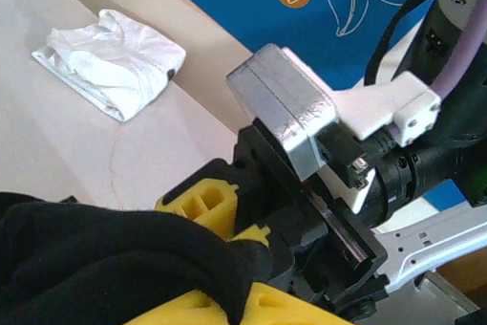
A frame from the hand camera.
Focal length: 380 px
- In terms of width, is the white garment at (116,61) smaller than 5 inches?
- No
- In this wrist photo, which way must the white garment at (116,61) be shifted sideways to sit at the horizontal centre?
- Right
